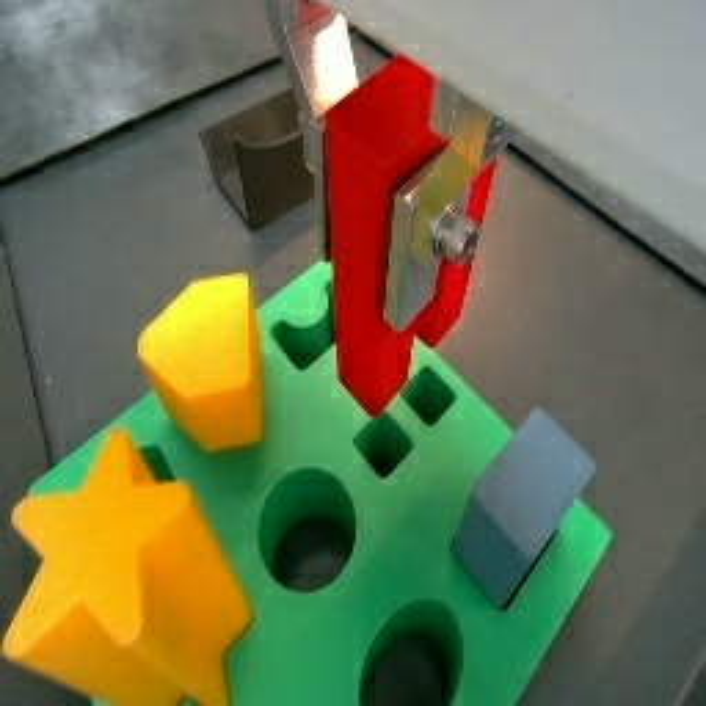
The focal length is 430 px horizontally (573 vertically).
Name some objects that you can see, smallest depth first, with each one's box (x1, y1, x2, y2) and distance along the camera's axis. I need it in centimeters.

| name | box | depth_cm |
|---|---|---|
| yellow star block | [3, 430, 251, 706] | 11.8 |
| blue gray rectangular block | [452, 408, 596, 609] | 17.9 |
| yellow pentagon block | [138, 273, 262, 452] | 22.4 |
| green board with holes | [110, 265, 609, 706] | 24.1 |

